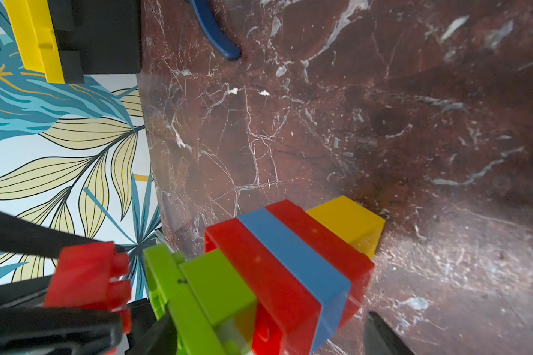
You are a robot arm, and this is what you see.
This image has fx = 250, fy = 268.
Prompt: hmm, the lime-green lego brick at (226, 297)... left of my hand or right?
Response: left

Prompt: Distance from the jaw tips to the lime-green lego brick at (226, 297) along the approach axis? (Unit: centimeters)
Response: around 0.5 centimeters

